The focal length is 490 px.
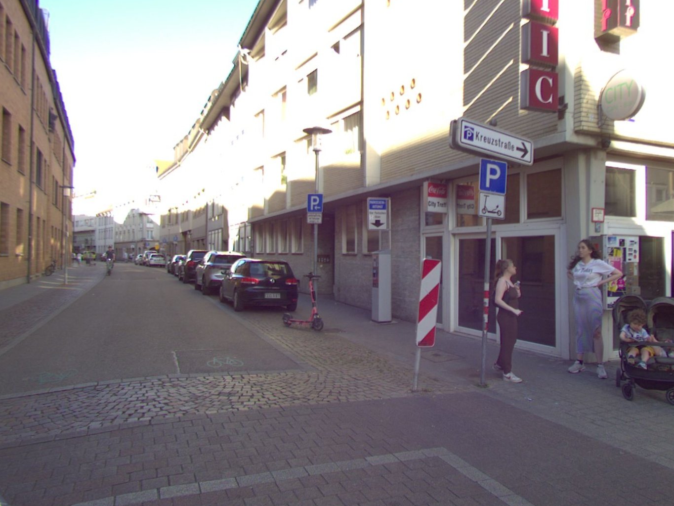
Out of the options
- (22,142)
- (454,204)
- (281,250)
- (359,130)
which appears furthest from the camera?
(22,142)

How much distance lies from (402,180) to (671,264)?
17.5 feet

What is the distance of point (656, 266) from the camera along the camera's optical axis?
7556mm

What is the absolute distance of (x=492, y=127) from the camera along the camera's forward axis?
6039 millimetres

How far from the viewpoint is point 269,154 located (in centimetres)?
2247

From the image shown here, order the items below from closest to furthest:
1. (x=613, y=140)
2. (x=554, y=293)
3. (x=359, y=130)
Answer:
1. (x=613, y=140)
2. (x=554, y=293)
3. (x=359, y=130)

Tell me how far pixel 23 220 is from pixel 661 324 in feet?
87.9

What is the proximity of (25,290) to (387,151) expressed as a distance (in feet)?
56.3

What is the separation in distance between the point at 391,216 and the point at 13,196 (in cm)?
1886

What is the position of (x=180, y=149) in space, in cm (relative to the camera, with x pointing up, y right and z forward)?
(1283, -1985, 6385)

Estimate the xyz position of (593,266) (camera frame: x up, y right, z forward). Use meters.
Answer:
(-0.17, 3.36, 6.30)

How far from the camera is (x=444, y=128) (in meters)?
9.85

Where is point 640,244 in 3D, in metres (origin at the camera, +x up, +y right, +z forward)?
(0.12, 4.30, 6.76)

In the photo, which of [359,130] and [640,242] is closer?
[640,242]

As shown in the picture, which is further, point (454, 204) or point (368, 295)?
point (368, 295)

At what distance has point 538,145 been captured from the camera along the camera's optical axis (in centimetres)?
647

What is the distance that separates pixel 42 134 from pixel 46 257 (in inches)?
355

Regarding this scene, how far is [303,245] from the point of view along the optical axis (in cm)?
1969

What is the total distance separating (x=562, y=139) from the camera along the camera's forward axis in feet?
21.6

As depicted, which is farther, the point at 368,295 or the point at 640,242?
the point at 368,295

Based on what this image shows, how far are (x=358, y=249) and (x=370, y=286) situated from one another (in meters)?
1.41

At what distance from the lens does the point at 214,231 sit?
38652 mm

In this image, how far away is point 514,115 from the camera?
798 cm
